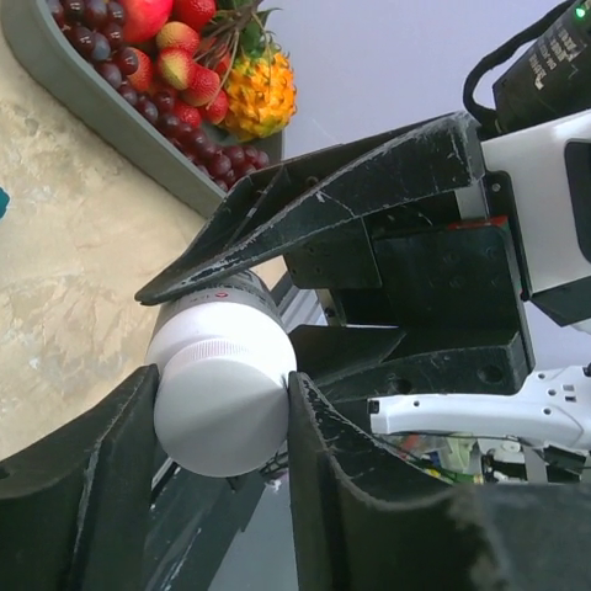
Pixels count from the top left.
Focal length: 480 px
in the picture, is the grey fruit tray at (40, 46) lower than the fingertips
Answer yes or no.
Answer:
No.
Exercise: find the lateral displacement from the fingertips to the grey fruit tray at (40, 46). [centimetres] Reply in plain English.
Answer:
Lining my fingers up with the grey fruit tray at (40, 46) takes a sideways move of 13.7 centimetres left.
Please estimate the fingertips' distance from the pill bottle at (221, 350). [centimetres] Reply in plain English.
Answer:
The gap between the jaw tips and the pill bottle at (221, 350) is about 2.2 centimetres.
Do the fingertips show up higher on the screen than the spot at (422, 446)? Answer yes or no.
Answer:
Yes.
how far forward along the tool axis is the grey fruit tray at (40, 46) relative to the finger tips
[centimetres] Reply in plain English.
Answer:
The axial distance from the jaws to the grey fruit tray at (40, 46) is 27.6 centimetres.
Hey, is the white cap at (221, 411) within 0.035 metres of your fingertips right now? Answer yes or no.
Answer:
Yes.
